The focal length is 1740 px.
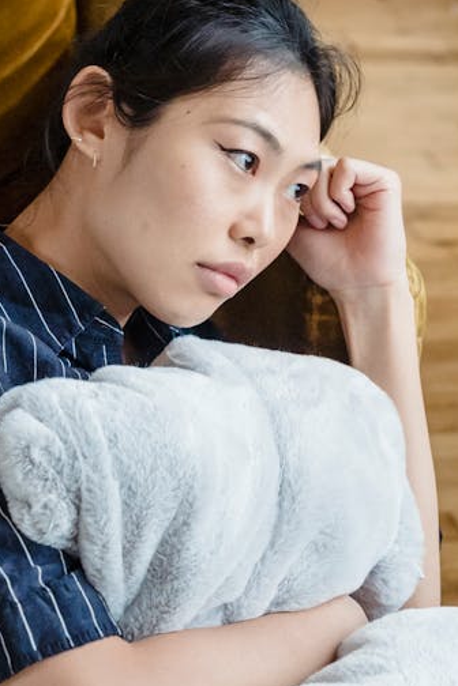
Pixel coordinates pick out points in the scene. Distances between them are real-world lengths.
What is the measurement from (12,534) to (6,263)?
0.25 meters

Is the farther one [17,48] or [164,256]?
[17,48]

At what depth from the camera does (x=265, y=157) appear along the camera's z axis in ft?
3.90

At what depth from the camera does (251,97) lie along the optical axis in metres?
1.19

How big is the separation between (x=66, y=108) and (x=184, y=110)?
0.33ft

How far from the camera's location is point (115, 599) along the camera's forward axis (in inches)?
42.3

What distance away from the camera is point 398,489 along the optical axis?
1.18m

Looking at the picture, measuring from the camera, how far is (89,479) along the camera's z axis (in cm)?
103

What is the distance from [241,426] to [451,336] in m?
1.50

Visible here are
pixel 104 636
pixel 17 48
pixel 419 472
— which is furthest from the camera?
pixel 17 48

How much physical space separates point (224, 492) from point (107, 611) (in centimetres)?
10

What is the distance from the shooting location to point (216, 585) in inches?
43.2

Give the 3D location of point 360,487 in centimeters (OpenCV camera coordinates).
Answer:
(9, 10, 115)

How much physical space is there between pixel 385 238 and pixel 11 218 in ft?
1.59

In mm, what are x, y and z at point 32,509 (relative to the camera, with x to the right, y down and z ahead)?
(-116, 98, 1031)

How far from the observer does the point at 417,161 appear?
3.03 metres

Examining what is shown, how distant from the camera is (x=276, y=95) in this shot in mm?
1203

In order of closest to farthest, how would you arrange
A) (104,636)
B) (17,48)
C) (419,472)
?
1. (104,636)
2. (419,472)
3. (17,48)

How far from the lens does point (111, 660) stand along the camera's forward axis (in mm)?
1043

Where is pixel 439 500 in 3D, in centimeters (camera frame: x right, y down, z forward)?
(27, 20, 225)

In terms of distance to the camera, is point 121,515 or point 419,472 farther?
point 419,472

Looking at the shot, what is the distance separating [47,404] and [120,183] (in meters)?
0.21
